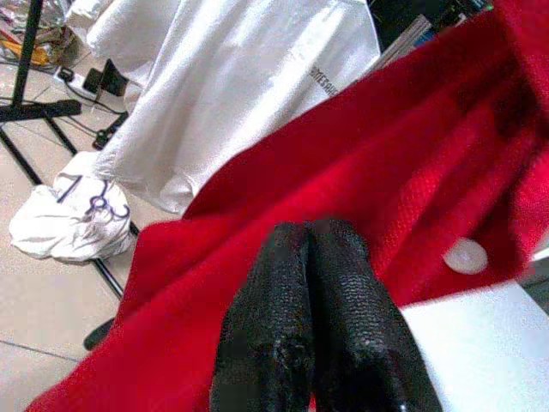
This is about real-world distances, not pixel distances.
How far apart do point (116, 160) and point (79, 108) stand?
2.384 feet

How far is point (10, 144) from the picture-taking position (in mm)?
947

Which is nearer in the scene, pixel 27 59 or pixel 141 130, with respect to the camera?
pixel 141 130

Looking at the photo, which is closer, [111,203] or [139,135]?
[139,135]

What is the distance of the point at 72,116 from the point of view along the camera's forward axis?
1.14m

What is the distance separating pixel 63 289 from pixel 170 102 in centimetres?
57.4

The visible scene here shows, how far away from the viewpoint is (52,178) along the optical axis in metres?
0.97

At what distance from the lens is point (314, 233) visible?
3.29 inches

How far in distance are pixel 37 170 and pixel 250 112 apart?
28.09 inches

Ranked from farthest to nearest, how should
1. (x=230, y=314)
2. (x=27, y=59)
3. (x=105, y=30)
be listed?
(x=27, y=59), (x=105, y=30), (x=230, y=314)

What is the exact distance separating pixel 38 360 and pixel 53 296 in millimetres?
143

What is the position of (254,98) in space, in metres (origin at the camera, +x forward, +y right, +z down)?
(0.604, -0.036, -0.181)

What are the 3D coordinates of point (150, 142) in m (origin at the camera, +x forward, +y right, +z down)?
(0.596, -0.216, -0.102)

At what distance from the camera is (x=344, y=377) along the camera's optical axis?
55mm

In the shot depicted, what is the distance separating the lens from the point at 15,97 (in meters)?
0.96

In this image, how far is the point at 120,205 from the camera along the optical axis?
1000 mm

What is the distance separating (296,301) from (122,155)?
607 mm

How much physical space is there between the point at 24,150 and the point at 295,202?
1.13 m

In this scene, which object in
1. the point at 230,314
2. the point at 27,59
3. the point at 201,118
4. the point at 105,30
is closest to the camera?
the point at 230,314

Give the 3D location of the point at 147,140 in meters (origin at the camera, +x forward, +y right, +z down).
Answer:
(0.587, -0.219, -0.104)

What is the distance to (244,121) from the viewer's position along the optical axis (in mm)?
628

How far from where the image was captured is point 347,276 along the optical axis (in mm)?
65
